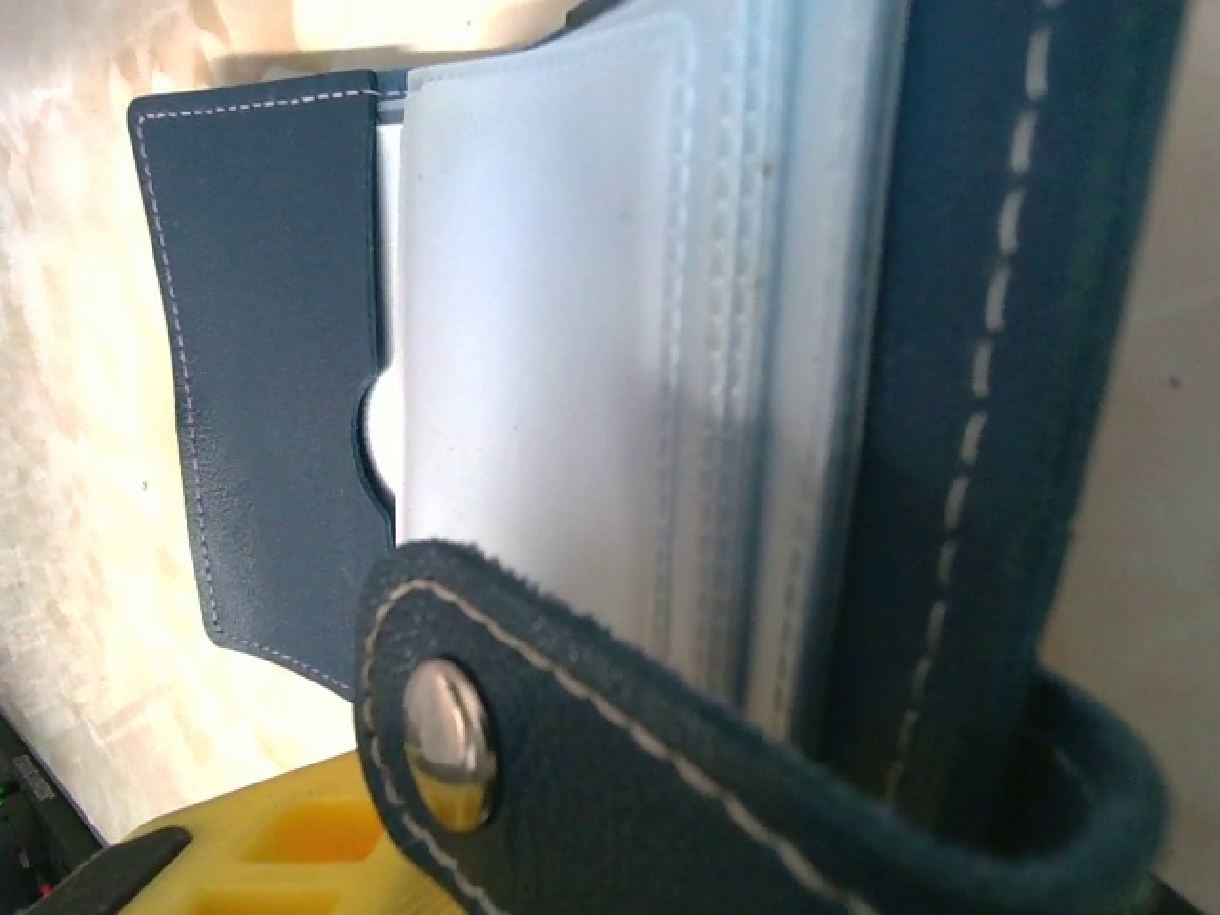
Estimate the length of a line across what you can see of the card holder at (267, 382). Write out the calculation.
Real span ≈ 10.1 cm
Edge pixels: (255, 85), (332, 689)
Span in the image = sqrt((332 - 255)^2 + (689 - 85)^2) = 609 px
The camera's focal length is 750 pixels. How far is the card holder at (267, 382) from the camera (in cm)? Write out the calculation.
Depth = focal length * real span / span in the image = 750 * 10.1 / 609 = 12.4 cm
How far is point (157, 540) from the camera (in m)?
0.20
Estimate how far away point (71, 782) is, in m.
0.33
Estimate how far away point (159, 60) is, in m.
0.15
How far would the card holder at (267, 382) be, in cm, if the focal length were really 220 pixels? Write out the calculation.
Depth = focal length * real span / span in the image = 220 * 10.1 / 609 = 3.6 cm
